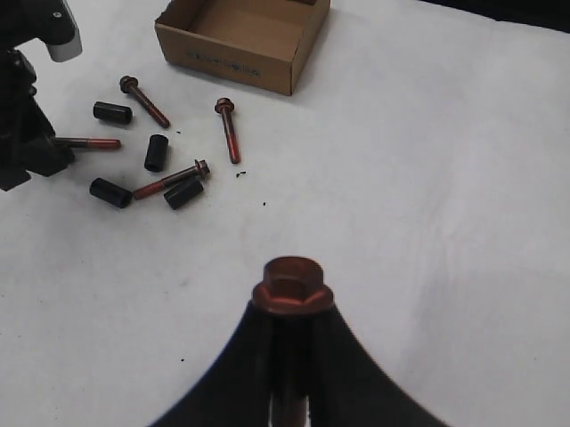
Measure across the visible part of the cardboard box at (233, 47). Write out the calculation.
Physical size ≈ 16.0 cm
Edge pixels: (161, 47), (312, 47)
Size in the image = 312 - 161 = 151 px
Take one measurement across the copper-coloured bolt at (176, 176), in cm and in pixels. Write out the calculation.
Physical size ≈ 7.2 cm
Edge pixels: (133, 191), (208, 166)
Size in the image = sqrt((208 - 133)^2 + (191 - 166)^2) = 79 px
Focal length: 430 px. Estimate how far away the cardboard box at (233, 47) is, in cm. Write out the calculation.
Distance from the camera = focal length * physical size / size in the image = 430 * 16.0 / 151 = 45.6 cm
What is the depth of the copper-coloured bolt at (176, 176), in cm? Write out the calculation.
Distance from the camera = focal length * physical size / size in the image = 430 * 7.2 / 79 = 39.2 cm
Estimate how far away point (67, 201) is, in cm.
40.7
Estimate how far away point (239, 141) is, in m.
0.438
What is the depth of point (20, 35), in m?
0.284
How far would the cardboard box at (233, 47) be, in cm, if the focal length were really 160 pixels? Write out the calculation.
Distance from the camera = focal length * physical size / size in the image = 160 * 16.0 / 151 = 17.0 cm
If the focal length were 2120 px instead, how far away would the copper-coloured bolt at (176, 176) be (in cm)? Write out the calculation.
Distance from the camera = focal length * physical size / size in the image = 2120 * 7.2 / 79 = 193.2 cm
